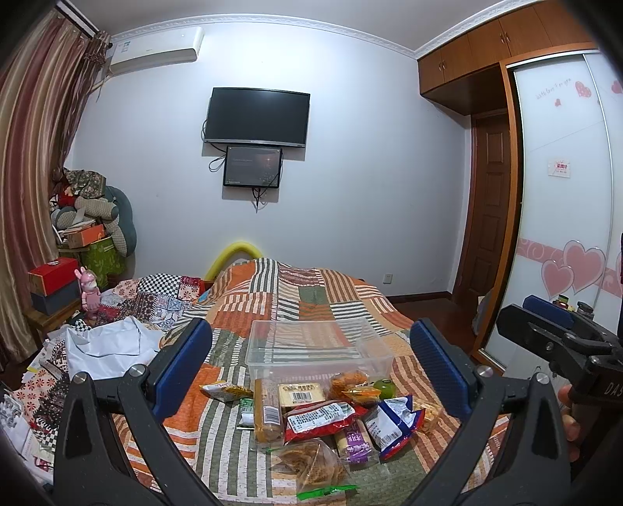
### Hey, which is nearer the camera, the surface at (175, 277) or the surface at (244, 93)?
The surface at (175, 277).

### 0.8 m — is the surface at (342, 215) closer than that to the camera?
No.

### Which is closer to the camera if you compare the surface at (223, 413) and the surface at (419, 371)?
The surface at (223, 413).

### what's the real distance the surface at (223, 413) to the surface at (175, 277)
~0.96 m.

